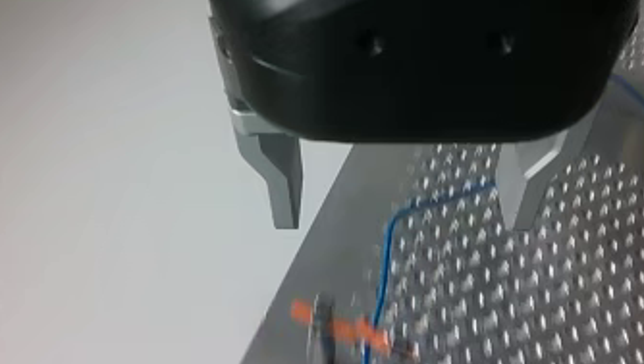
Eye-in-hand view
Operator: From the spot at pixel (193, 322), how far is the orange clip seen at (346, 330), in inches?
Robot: 3.7 inches
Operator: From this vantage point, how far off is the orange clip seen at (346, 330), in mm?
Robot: 358 millimeters
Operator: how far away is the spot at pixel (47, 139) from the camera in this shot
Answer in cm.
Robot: 45.9 centimeters
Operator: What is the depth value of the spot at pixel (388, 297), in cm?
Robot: 37.3 centimeters
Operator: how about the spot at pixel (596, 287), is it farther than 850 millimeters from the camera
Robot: no
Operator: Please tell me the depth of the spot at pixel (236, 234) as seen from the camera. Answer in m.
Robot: 0.407 meters
